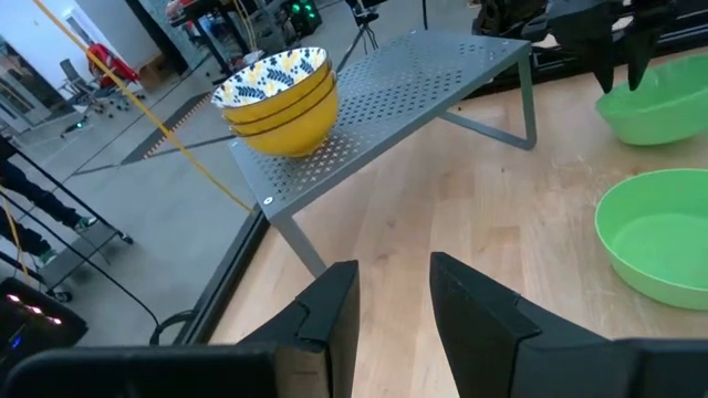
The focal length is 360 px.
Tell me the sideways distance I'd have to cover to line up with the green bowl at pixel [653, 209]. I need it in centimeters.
My estimate is 24.8 centimeters to the right.
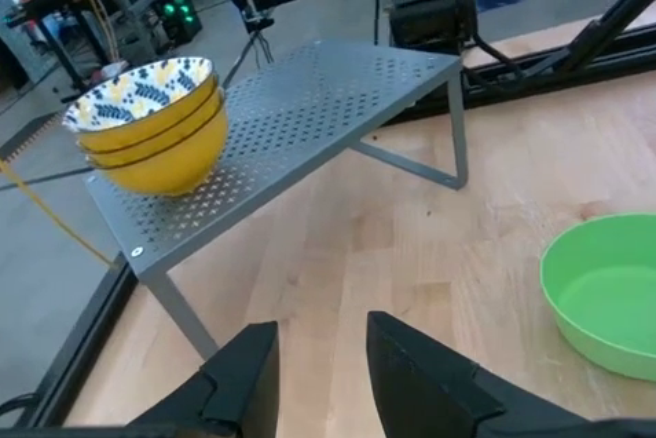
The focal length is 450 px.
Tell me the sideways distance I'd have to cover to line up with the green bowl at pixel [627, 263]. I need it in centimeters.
My estimate is 24.3 centimeters to the right.
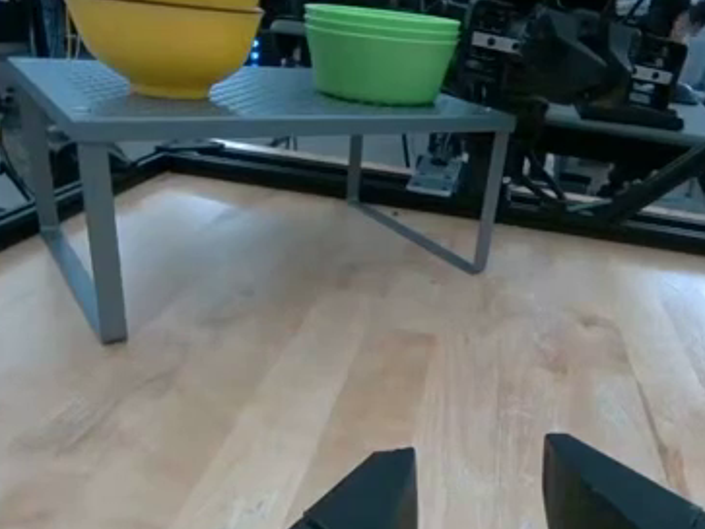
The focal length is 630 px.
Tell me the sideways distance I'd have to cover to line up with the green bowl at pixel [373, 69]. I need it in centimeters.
My estimate is 4.1 centimeters to the left.
